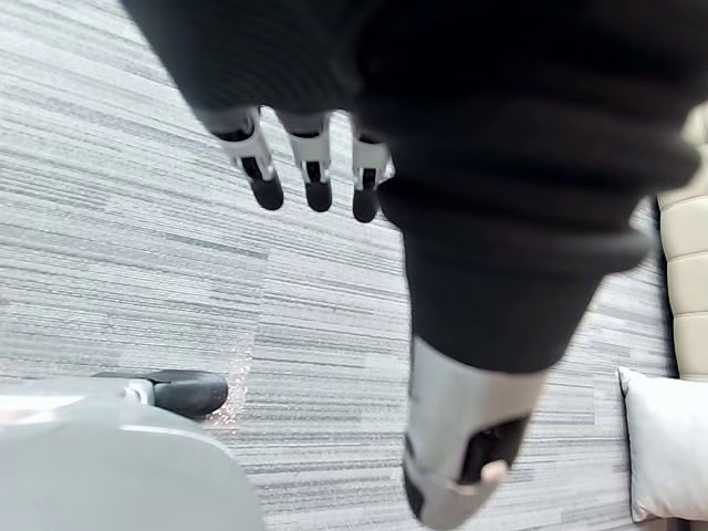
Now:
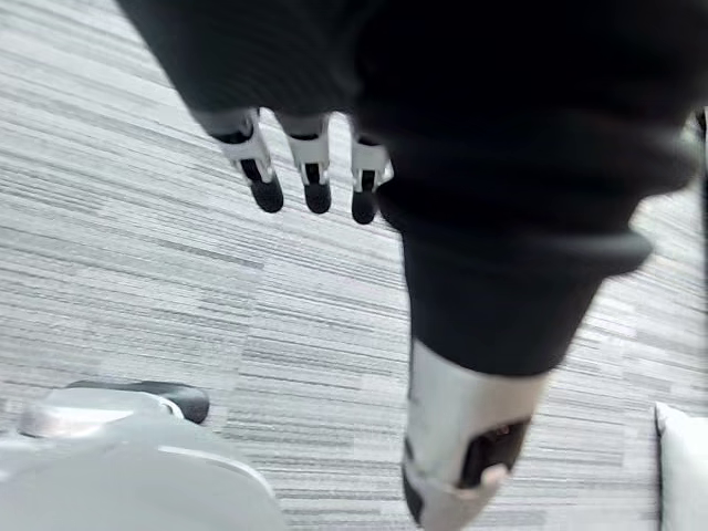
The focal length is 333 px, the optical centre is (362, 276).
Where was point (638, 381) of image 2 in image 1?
[603, 347]
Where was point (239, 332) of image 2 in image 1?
[250, 319]
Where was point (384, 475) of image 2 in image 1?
[391, 444]
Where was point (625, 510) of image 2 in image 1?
[599, 462]
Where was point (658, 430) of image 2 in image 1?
[623, 391]
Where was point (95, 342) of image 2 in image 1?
[113, 335]
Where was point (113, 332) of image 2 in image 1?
[129, 324]
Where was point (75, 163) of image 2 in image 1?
[77, 160]
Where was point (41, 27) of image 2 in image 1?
[31, 23]
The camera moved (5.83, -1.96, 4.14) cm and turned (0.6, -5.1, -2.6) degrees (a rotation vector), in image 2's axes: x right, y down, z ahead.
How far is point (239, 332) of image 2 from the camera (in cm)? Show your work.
Match in image 1: (250, 319)
Lens distortion: small
Without the rotation = (250, 319) rotated by (-0.6, 5.1, 2.6) degrees = (280, 317)
Shift in x = 280 - 239 = 41 px
Pixels from centre = 280 - 362 = -82 px
Depth = (focal length × move right - pixels from centre × move ahead) / shift = (333 × 5.83 - (-82) × 4.14) / 41 = (1941.39 - (-339.48)) / 41 = 2280.87 / 41 = 55.6 cm
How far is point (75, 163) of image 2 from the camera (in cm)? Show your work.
Match in image 1: (77, 160)
Lens distortion: small
Without the rotation = (77, 160) rotated by (-0.6, 5.1, 2.6) degrees = (131, 160)
Shift in x = 131 - 75 = 56 px
Pixels from centre = 131 - 362 = -231 px
Depth = (focal length × move right - pixels from centre × move ahead) / shift = (333 × 5.83 - (-231) × 4.14) / 56 = (1941.39 - (-956.34)) / 56 = 2897.73 / 56 = 51.7 cm
